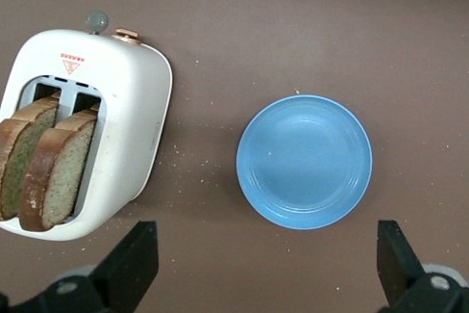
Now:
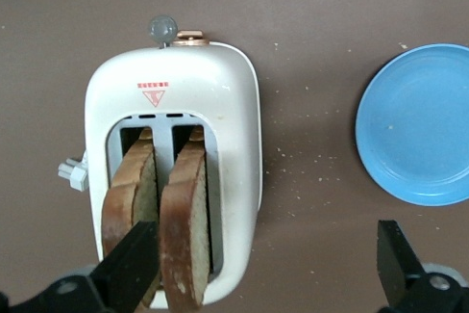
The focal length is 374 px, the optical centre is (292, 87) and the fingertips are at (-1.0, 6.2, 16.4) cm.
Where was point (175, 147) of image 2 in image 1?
[74, 109]
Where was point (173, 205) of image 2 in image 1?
[48, 141]
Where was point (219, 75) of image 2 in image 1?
[125, 65]
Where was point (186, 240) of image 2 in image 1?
[49, 169]
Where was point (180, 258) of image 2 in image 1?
[39, 180]
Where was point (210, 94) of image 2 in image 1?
[113, 77]
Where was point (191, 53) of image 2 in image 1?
[110, 43]
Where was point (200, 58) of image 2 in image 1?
[115, 48]
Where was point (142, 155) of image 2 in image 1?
[45, 106]
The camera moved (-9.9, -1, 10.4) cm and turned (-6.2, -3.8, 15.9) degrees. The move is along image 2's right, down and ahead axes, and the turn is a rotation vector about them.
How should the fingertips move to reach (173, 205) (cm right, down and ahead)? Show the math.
Same point in image 1: (48, 141)
Lens distortion: small
Without the rotation = (48, 141) rotated by (6.2, 3.8, -15.9) degrees = (103, 157)
Shift in x = 103 - 173 = -70 px
Pixels from centre = 103 - 292 = -189 px
Depth = (focal length * move right - pixels from centre * move ahead) / shift = (374 * (-9.9) - (-189) * 10.4) / (-70) = (-3702.6 - (-1965.6)) / (-70) = -1737 / (-70) = 24.8 cm
Right of the camera = (x - centre x) * depth / focal length = (173 - 292) * 24.8 / 374 = -7.9 cm
Down from the camera = (y - centre y) * depth / focal length = (205 - 87) * 24.8 / 374 = 7.8 cm
From the fingertips = (right, down, depth) - fingertips = (-7.9, 7.8, 24.8) - (-1.0, 6.2, 16.4) = (-6.9, 1.6, 8.4) cm
Between the fingers? no
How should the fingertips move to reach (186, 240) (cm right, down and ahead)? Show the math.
Same point in image 1: (49, 169)
Lens distortion: small
Without the rotation = (49, 169) rotated by (6.2, 3.8, -15.9) degrees = (112, 181)
Shift in x = 112 - 186 = -74 px
Pixels from centre = 112 - 292 = -180 px
Depth = (focal length * move right - pixels from centre * move ahead) / shift = (374 * (-9.9) - (-180) * 10.4) / (-74) = (-3702.6 - (-1872)) / (-74) = -1830.6 / (-74) = 24.7 cm
Right of the camera = (x - centre x) * depth / focal length = (186 - 292) * 24.7 / 374 = -7.0 cm
Down from the camera = (y - centre y) * depth / focal length = (240 - 87) * 24.7 / 374 = 10.1 cm
From the fingertips = (right, down, depth) - fingertips = (-7.0, 10.1, 24.7) - (-1.0, 6.2, 16.4) = (-6.0, 3.9, 8.3) cm
Between the fingers? no
